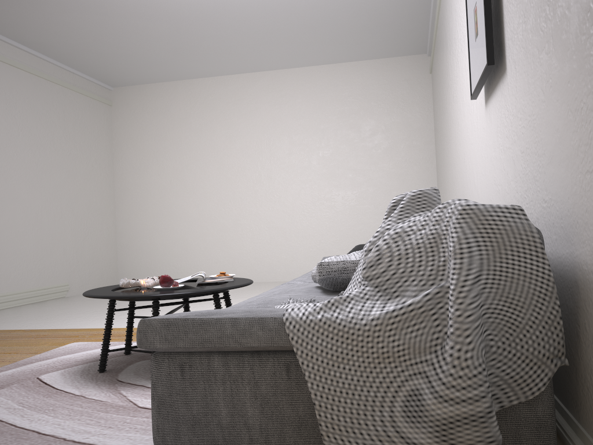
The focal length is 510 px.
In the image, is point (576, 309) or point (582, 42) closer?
point (582, 42)

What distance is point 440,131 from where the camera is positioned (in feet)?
20.1

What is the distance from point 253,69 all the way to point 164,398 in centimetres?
691

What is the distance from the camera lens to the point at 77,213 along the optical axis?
7.34 meters

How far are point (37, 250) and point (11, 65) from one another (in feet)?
7.46

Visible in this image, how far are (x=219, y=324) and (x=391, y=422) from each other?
50cm

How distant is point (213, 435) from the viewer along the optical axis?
1399 millimetres

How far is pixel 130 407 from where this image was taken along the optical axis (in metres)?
2.16

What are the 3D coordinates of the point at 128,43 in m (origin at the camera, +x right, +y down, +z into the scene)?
(-2.38, -2.27, 6.47)

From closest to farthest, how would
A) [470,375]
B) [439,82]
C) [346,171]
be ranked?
1. [470,375]
2. [439,82]
3. [346,171]

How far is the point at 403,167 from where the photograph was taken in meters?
7.46

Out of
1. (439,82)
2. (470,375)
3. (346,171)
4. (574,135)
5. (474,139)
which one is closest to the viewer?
(470,375)

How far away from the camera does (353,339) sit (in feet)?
4.20

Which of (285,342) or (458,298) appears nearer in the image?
(458,298)

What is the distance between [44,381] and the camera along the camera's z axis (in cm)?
263

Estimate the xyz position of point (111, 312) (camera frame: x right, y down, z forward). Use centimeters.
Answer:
(-112, 49, 279)

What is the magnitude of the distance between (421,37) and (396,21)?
0.69 metres

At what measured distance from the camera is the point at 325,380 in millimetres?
1281

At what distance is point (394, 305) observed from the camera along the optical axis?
4.33 ft

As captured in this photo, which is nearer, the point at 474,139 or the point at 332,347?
the point at 332,347

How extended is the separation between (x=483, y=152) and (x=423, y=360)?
179 cm

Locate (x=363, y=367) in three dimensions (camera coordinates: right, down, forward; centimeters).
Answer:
(12, 36, 128)

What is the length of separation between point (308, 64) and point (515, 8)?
239 inches
